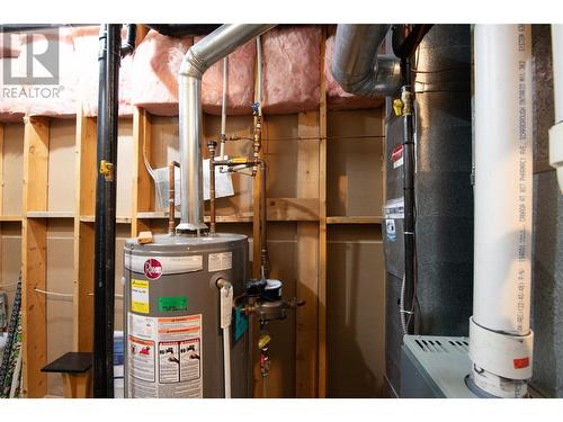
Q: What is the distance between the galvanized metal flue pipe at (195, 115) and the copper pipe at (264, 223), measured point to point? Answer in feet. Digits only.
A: 1.9
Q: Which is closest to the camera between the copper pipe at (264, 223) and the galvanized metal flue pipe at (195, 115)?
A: galvanized metal flue pipe
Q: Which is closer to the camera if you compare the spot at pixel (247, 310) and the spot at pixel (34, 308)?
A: spot at pixel (247, 310)
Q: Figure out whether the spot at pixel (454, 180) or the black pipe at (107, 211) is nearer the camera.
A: spot at pixel (454, 180)
